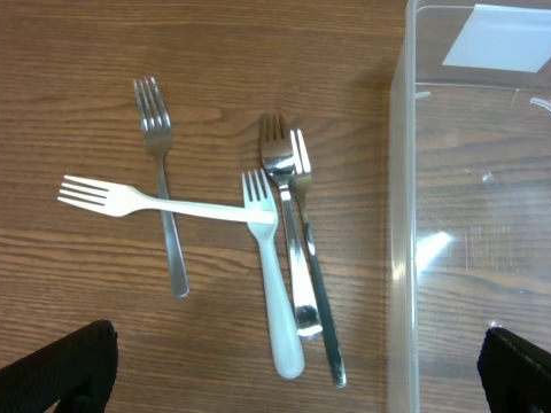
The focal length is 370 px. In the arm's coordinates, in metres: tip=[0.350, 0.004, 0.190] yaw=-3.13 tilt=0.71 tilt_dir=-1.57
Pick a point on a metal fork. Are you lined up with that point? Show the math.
Metal fork: pixel (278, 156)
Where the gripper would land if it went straight down: (297, 317)
Error right in the picture: about -0.018 m
Error up in the picture: about 0.128 m
Picture right, in the arm's axes = (cos(yaw), sin(yaw)) = (cos(-3.13), sin(-3.13)) = (-1.000, -0.012)
Picture up, in the arm's axes = (-sin(yaw), cos(yaw)) = (0.012, -1.000)
Move = error right * picture right + error up * picture up = -0.018 * (-1.000, -0.012) + 0.128 * (0.012, -1.000) = (0.020, -0.128) m
Target = tip + move = (0.350, 0.004) + (0.020, -0.128) = (0.370, -0.124) m
Length of the move = sqrt(0.020^2 + (-0.128)^2) = 0.130 m
Lined up (within 0.02 m)? 0.130 >= 0.02, so no
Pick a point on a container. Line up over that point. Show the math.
Container: pixel (527, 110)
Where the gripper would land if it went straight down: (297, 317)
Error right in the picture: about 0.203 m
Error up in the picture: about 0.179 m
Picture right, in the arm's axes = (cos(yaw), sin(yaw)) = (cos(-3.13), sin(-3.13)) = (-1.000, -0.012)
Picture up, in the arm's axes = (-sin(yaw), cos(yaw)) = (0.012, -1.000)
Move = error right * picture right + error up * picture up = 0.203 * (-1.000, -0.012) + 0.179 * (0.012, -1.000) = (-0.201, -0.181) m
Target = tip + move = (0.350, 0.004) + (-0.201, -0.181) = (0.149, -0.177) m
Length of the move = sqrt((-0.201)^2 + (-0.181)^2) = 0.270 m
Lined up to begin with (within 0.02 m)? 0.270 >= 0.02, so no
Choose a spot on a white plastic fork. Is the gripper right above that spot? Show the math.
White plastic fork: pixel (109, 199)
Where the gripper would land if it went straight down: (297, 317)
Error right in the picture: about -0.156 m
Error up in the picture: about 0.093 m
Picture right, in the arm's axes = (cos(yaw), sin(yaw)) = (cos(-3.13), sin(-3.13)) = (-1.000, -0.012)
Picture up, in the arm's axes = (-sin(yaw), cos(yaw)) = (0.012, -1.000)
Move = error right * picture right + error up * picture up = -0.156 * (-1.000, -0.012) + 0.093 * (0.012, -1.000) = (0.157, -0.091) m
Target = tip + move = (0.350, 0.004) + (0.157, -0.091) = (0.507, -0.087) m
Length of the move = sqrt(0.157^2 + (-0.091)^2) = 0.181 m
Lined up (within 0.02 m)? 0.181 >= 0.02, so no
